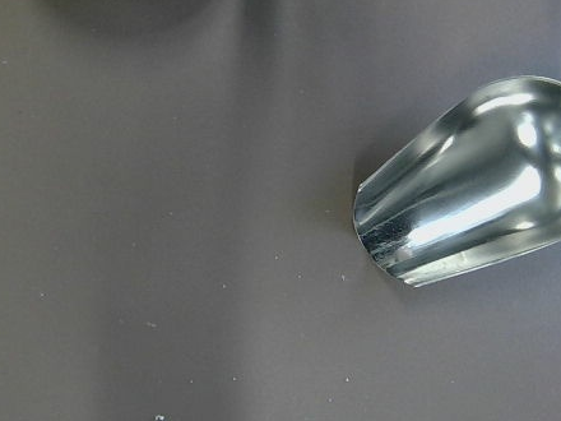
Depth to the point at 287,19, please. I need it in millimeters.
It's about 377 millimeters away.
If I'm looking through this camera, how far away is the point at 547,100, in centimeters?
It's 33.3 centimeters away.
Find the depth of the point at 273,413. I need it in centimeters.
That's 36.6 centimeters.
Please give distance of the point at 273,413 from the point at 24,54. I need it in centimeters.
It's about 27.8 centimeters.
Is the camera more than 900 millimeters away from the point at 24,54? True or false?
False
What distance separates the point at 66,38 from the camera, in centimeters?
Close to 37.9 centimeters.
